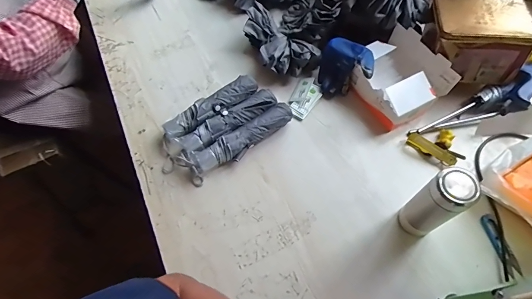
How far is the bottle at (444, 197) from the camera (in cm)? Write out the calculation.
Edges: (399, 223), (475, 176)
Actual span across the line of sight ≈ 15.5 cm
Span in the image = √((475 − 399)² + (223 − 176)²) = 89 px
Focal length ≈ 320 px
Depth = focal length × actual span / span in the image = 320 × 15.5 / 89 = 55.7 cm
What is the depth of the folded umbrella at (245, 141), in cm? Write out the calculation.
Edges: (192, 173), (289, 107)
Actual span across the line of sight ≈ 26.9 cm
Span in the image = √((289 − 192)² + (173 − 107)²) = 117 px
Depth = focal length × actual span / span in the image = 320 × 26.9 / 117 = 73.6 cm
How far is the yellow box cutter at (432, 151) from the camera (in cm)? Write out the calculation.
Edges: (408, 136), (455, 163)
Actual span across the line of sight ≈ 12.1 cm
Span in the image = √((455 − 408)² + (163 − 136)²) = 54 px
Depth = focal length × actual span / span in the image = 320 × 12.1 / 54 = 71.7 cm
